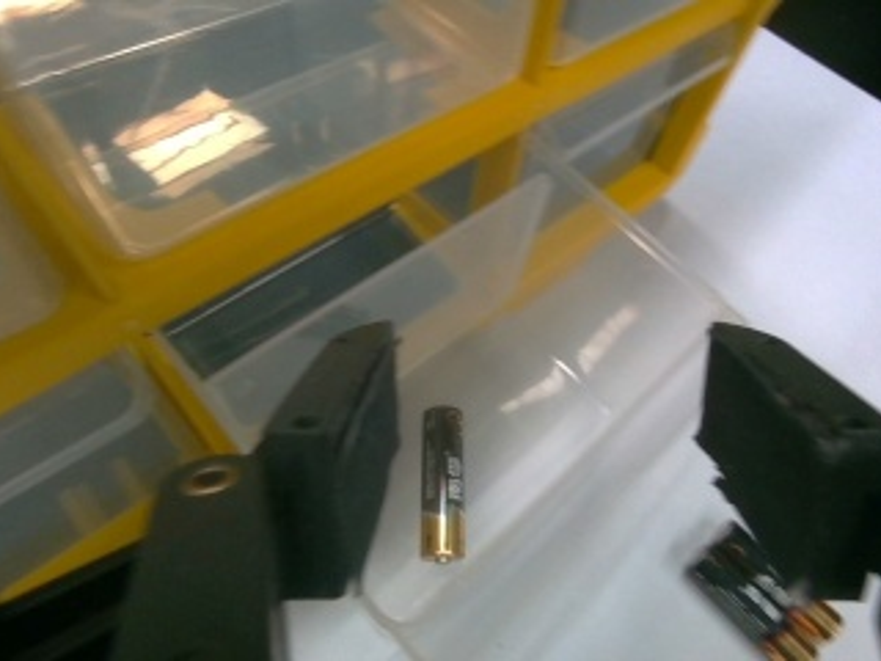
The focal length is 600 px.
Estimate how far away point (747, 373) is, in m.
0.086
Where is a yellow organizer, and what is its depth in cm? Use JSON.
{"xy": [439, 75], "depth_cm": 15.1}
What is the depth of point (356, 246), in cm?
25.9
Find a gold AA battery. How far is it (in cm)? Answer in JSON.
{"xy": [444, 466], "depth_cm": 20.0}
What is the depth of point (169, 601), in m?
0.053
